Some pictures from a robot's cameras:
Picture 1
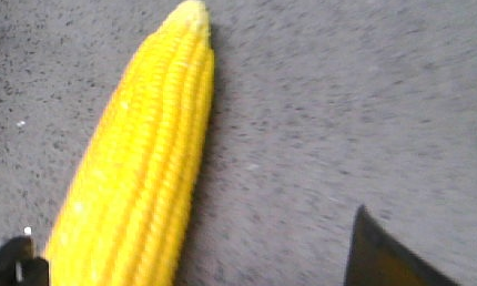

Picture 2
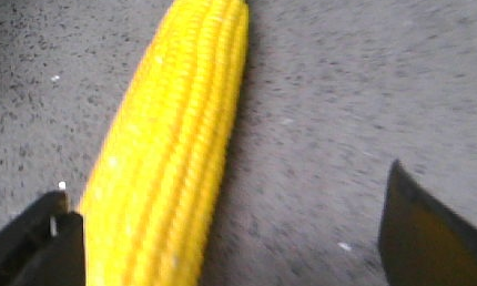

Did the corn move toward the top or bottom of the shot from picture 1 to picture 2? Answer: Top.
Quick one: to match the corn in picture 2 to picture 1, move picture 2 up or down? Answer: Down.
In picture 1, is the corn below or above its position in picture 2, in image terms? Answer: Below.
